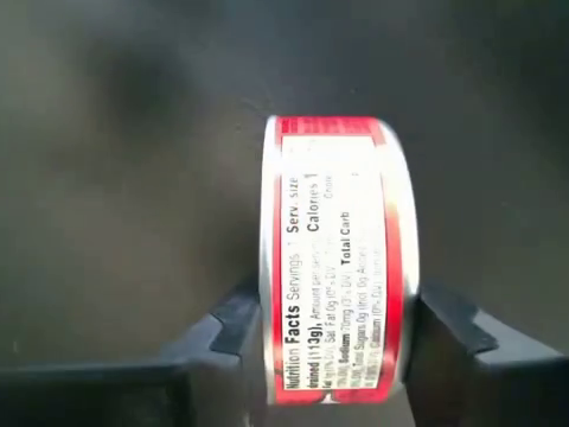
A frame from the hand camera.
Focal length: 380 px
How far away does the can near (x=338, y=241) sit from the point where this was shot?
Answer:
3.3 in
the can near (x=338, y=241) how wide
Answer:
1.4 in
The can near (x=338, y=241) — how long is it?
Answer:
2.8 in
